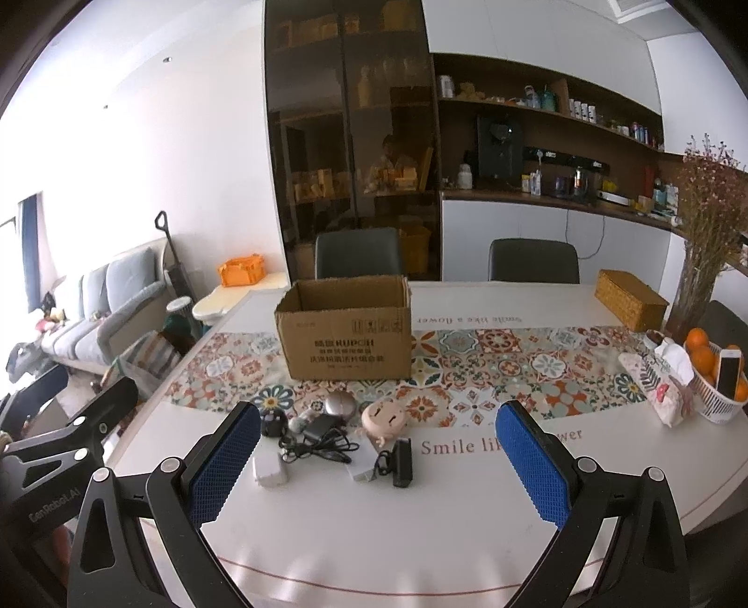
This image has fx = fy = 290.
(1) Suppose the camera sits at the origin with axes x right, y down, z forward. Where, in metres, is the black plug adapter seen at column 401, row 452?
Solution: (0.031, 0.177, 0.362)
